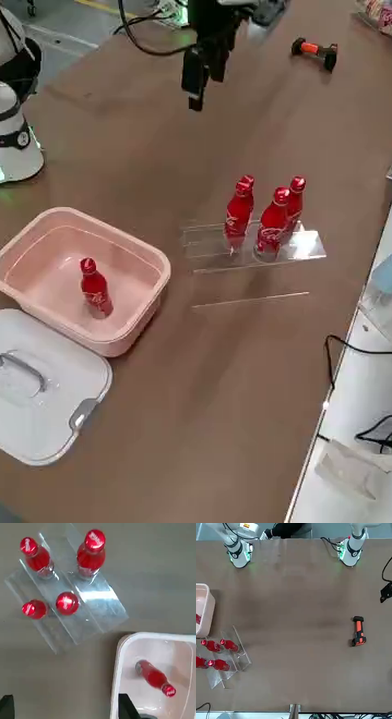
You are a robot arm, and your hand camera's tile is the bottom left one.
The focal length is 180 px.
**Question:** side-to-side offset of the bottle seen at x=154, y=677 from fingertips
Tell me briefly.
**Answer:** About 22.0 centimetres right.

**Question:** How far apart are the jaw tips and the basket seen at x=116, y=683? Tell me briefly.
**Answer:** 34.3 centimetres in a straight line.

**Question:** How far is the bottle seen at x=154, y=677 beyond where the jaws currently end, along the gripper axis? Tell me briefly.
**Answer:** 32.3 centimetres ahead.

